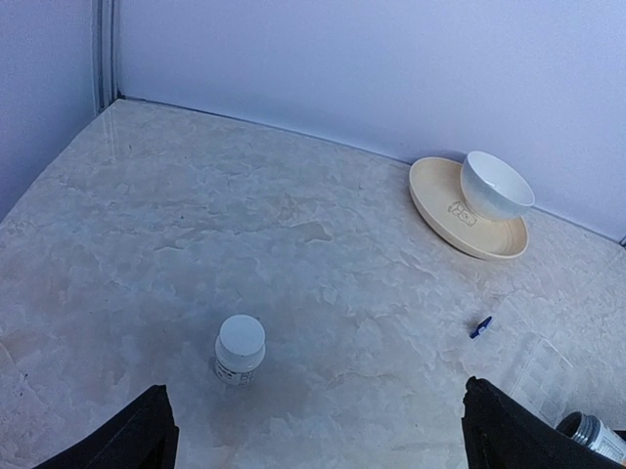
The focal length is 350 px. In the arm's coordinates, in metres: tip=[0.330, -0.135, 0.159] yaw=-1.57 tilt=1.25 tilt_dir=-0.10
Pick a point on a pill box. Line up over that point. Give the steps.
Pill box: at (537, 369)
Going straight down, the gripper lands at: (254, 461)
Error right in the picture ≈ 0.299 m
Error up in the picture ≈ 0.076 m
Picture right, in the arm's axes = (cos(yaw), sin(yaw)) = (cos(-1.57), sin(-1.57)) = (0.001, -1.000)
Picture up, in the arm's axes = (-sin(yaw), cos(yaw)) = (1.000, 0.001)
Move = error right × picture right + error up × picture up = 0.299 × (0.001, -1.000) + 0.076 × (1.000, 0.001) = (0.076, -0.299) m
New position = tip + move = (0.330, -0.135) + (0.076, -0.299) = (0.406, -0.434) m
Length of the move = √(0.076² + (-0.299)²) = 0.309 m
Lined up to begin with (within 0.02 m)? 0.309 ≥ 0.02, so no
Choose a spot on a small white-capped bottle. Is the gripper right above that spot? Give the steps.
Small white-capped bottle: at (240, 348)
Going straight down, the gripper lands at: (254, 461)
Error right in the picture ≈ -0.020 m
Error up in the picture ≈ 0.060 m
Picture right, in the arm's axes = (cos(yaw), sin(yaw)) = (cos(-1.57), sin(-1.57)) = (0.001, -1.000)
Picture up, in the arm's axes = (-sin(yaw), cos(yaw)) = (1.000, 0.001)
Move = error right × picture right + error up × picture up = -0.020 × (0.001, -1.000) + 0.060 × (1.000, 0.001) = (0.060, 0.020) m
New position = tip + move = (0.330, -0.135) + (0.060, 0.020) = (0.390, -0.115) m
Length of the move = √(0.060² + 0.020²) = 0.063 m
Lined up (within 0.02 m)? 0.063 ≥ 0.02, so no
